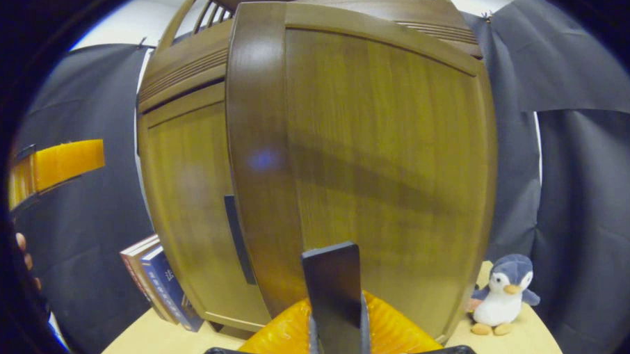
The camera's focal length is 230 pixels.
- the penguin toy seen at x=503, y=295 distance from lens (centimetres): 20.8
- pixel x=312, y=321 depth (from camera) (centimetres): 9.3
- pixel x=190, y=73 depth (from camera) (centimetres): 17.7
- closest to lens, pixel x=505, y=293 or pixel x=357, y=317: pixel x=357, y=317
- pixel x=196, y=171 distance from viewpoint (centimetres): 19.3
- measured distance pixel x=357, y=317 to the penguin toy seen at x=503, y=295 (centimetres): 31.7
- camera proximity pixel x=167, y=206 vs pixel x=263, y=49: pixel x=263, y=49
